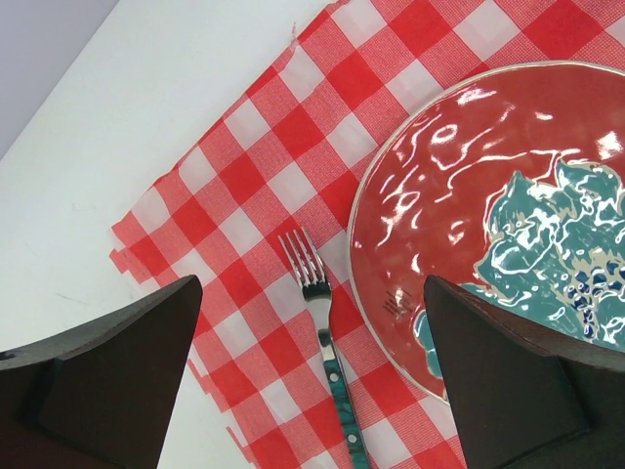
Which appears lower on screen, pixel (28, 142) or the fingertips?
The fingertips are lower in the frame.
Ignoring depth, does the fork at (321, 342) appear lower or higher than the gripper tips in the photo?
The fork at (321, 342) is lower in the photo.
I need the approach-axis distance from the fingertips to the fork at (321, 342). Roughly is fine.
Only counting the approach direction, the fork at (321, 342) is forward of the fingertip plane by 4 cm.
